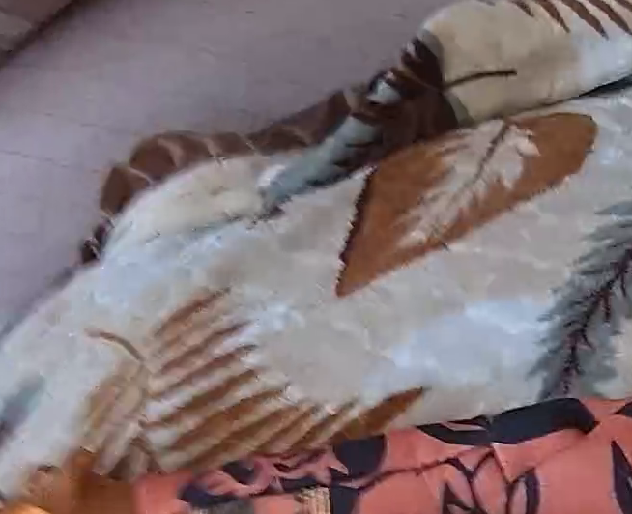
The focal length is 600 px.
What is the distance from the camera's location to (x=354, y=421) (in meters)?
0.197

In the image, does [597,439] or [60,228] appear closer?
[597,439]

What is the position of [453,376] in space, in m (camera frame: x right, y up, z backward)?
(0.048, -0.039, -0.198)

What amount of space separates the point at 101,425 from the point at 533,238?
20.5cm

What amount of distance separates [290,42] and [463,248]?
0.183m

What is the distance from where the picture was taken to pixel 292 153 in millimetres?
340

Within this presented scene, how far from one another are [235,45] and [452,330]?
23.5 centimetres

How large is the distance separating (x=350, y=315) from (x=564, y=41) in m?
0.200

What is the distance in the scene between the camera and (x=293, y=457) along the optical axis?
0.590 ft

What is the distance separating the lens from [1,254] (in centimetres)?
40.3

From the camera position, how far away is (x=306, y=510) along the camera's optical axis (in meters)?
0.160

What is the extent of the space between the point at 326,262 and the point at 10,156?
254mm

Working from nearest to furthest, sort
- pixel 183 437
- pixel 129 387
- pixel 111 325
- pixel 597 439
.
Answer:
pixel 597 439 < pixel 183 437 < pixel 129 387 < pixel 111 325

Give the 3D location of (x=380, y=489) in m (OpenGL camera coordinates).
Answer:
(0.019, -0.064, -0.156)

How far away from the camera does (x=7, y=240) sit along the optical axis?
39.9 cm

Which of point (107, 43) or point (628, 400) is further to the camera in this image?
point (107, 43)

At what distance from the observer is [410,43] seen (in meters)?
0.350

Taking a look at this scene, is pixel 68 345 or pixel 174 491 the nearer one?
pixel 174 491

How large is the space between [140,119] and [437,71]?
18.5cm

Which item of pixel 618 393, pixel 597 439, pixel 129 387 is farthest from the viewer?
pixel 129 387

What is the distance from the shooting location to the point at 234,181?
0.346 meters

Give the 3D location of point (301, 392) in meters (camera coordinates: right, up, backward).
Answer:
(-0.005, -0.050, -0.216)

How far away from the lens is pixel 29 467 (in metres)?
0.247
